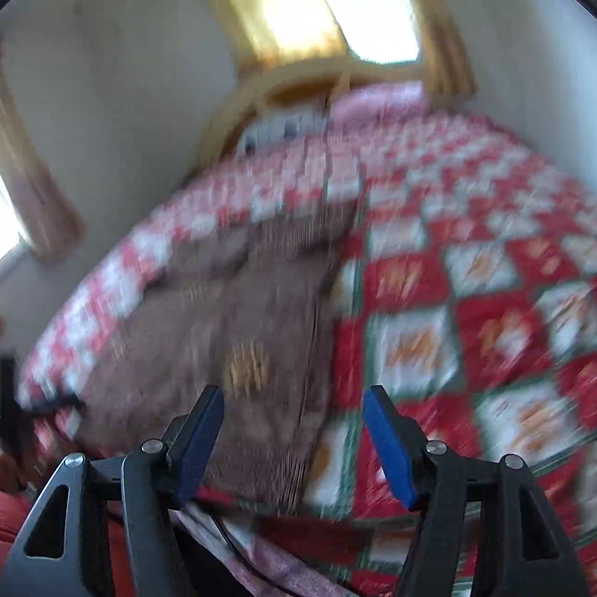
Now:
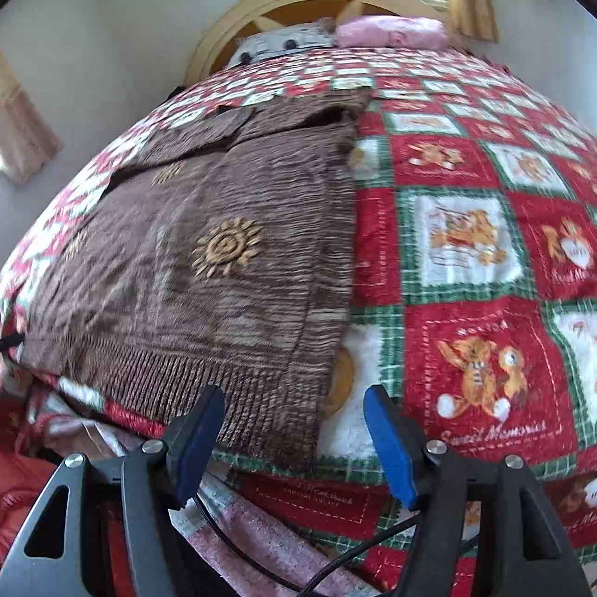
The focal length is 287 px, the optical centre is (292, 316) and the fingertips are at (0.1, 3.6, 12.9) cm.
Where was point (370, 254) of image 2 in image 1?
[342, 373]
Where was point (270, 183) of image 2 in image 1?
[274, 314]
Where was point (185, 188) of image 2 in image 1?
[210, 309]
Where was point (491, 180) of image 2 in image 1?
[441, 293]
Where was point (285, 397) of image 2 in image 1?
[285, 469]
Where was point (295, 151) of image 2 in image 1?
[292, 285]
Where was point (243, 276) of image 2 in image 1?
[258, 392]
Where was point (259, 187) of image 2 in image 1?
[266, 317]
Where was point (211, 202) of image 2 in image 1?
[232, 326]
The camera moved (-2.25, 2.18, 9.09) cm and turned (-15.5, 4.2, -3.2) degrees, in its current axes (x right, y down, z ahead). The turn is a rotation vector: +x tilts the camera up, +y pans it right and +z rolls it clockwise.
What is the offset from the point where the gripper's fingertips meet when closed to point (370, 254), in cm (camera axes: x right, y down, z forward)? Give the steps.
In image 1: (342, 373)
Lens distortion: small
Without the rotation = (342, 373) rotated by (15.5, -4.2, 3.2) degrees = (319, 296)
Disparity in x = 319 - 370 = -51 px
Pixels from centre = 319 - 292 = 27 px
Depth = (focal length * move right - pixels from centre * move ahead) / disparity = (287 * (-2.25) - 27 * 9.09) / (-51) = (-645.75 - 245.43) / (-51) = -891.18 / (-51) = 17.5 cm
Right of the camera ≈ 4.9 cm
Down from the camera ≈ -4.0 cm
From the fingertips = (right, down, depth) - fingertips = (4.9, -4.0, 17.5) - (0.1, 3.6, 12.9) = (4.8, -7.6, 4.6) cm
Would the fingertips close on that exact spot? no
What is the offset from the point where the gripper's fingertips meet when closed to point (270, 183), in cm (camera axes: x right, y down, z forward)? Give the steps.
In image 1: (274, 314)
Lens distortion: too large to triangulate
Depth by eye ≈ 22.0 cm
Right of the camera ≈ -1.8 cm
Down from the camera ≈ -11.1 cm
From the fingertips = (right, down, depth) - fingertips = (-1.8, -11.1, 22.0) - (0.1, 3.6, 12.9) = (-1.9, -14.7, 9.1) cm
Would the fingertips close on that exact spot? no
